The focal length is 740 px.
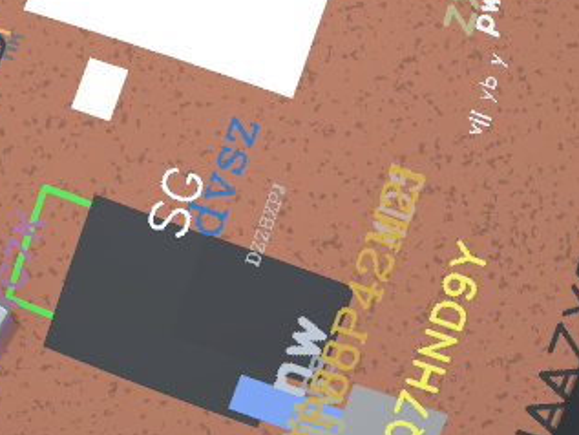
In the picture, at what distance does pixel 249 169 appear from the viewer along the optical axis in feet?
0.62

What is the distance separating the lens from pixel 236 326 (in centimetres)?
18.8

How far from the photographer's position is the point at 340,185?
18.9cm

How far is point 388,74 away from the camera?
0.619ft

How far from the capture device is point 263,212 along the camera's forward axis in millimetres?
188
